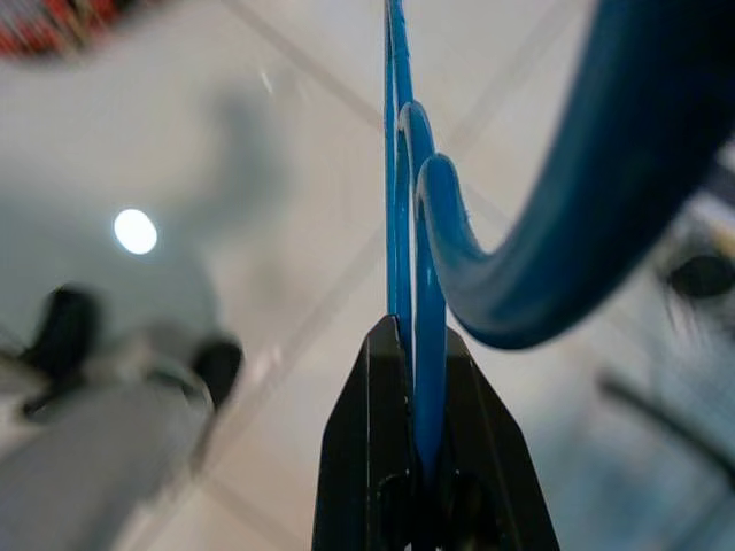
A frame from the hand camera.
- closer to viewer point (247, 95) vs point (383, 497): point (383, 497)
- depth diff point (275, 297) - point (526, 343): 583 millimeters
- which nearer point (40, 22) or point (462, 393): point (462, 393)
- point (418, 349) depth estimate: 70 millimeters
